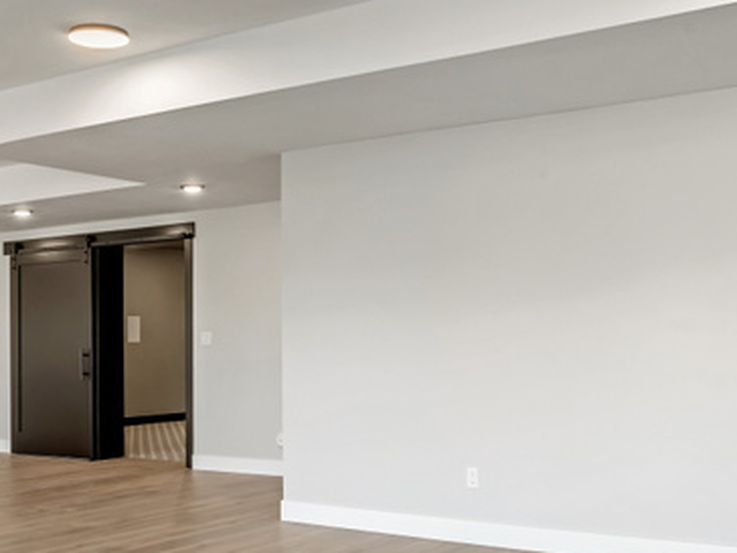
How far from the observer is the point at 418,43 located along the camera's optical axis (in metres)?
4.29

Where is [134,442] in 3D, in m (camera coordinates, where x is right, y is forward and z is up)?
(-2.73, 11.14, -1.95)

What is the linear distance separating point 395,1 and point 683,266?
194 centimetres

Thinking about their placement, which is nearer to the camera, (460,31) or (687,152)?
(460,31)

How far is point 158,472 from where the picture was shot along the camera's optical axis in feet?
28.4

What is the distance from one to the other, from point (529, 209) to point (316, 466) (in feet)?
6.80

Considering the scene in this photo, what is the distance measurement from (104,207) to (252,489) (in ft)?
9.67

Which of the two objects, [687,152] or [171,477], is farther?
[171,477]

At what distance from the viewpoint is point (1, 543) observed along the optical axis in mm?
5391

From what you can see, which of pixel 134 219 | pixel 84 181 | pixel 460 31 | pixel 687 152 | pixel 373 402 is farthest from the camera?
pixel 134 219

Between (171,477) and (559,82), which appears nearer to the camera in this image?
(559,82)

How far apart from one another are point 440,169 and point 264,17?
153 centimetres

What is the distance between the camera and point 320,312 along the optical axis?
6.12 meters

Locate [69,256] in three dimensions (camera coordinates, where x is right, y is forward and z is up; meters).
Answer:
(-3.07, 9.94, 0.18)

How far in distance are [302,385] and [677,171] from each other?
258 cm

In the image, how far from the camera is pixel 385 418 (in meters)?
5.83

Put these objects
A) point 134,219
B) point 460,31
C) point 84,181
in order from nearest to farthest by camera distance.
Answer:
point 460,31 → point 84,181 → point 134,219

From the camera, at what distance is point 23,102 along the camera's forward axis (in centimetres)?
573

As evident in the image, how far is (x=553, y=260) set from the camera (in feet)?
17.4

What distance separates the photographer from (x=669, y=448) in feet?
16.2

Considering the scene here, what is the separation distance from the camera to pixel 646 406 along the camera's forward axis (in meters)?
5.01

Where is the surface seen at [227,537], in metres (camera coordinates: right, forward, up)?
(-0.83, 5.57, -1.53)

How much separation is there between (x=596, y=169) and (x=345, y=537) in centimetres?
248
